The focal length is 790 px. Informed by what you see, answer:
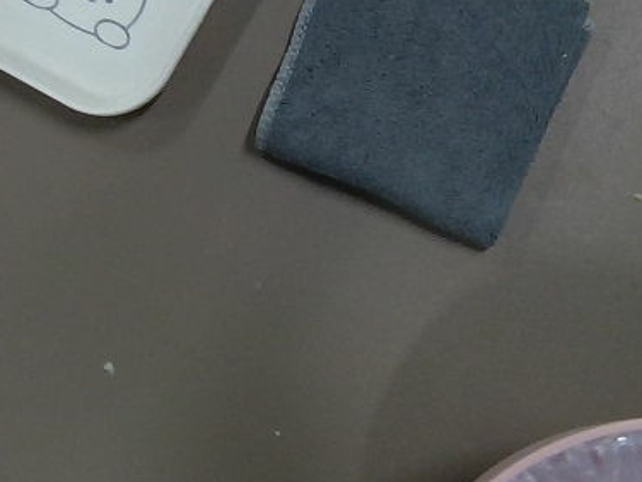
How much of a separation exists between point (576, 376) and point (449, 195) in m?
0.100

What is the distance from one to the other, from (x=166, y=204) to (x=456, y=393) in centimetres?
16.1

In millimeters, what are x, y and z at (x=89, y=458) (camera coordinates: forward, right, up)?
(361, -107, -101)

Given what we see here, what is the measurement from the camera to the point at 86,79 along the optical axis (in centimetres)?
37.3

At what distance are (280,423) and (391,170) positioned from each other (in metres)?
0.126

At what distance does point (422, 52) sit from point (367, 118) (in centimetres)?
4.1

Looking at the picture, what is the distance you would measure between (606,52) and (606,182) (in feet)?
0.203

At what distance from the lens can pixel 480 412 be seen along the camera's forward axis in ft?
1.201

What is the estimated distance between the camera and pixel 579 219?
0.374 meters

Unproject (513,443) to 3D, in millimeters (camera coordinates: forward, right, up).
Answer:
(365, 87, -92)

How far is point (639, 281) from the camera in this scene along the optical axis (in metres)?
0.372

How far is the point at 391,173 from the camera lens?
0.360 metres

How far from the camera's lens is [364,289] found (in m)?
0.370

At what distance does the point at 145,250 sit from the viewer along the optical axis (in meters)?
0.369

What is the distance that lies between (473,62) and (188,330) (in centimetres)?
18.2

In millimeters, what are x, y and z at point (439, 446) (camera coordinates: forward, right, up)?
(364, 54, -93)

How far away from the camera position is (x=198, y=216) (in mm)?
371

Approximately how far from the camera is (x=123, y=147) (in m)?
0.373
